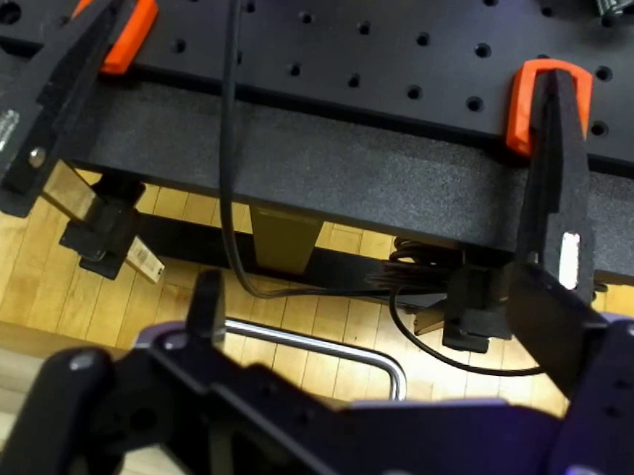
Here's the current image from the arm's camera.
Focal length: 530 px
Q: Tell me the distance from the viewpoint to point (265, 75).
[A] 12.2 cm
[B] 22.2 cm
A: B
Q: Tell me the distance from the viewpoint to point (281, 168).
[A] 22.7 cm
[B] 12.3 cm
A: A
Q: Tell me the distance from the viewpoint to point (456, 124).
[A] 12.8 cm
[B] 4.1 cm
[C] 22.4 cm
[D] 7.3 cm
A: C
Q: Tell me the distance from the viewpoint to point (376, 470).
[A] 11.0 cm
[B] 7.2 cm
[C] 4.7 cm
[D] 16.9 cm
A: B
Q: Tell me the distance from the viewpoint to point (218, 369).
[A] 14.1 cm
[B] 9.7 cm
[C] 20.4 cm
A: B
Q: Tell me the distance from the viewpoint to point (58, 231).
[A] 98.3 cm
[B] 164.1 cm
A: A
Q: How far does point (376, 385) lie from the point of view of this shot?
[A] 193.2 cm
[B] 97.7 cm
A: B
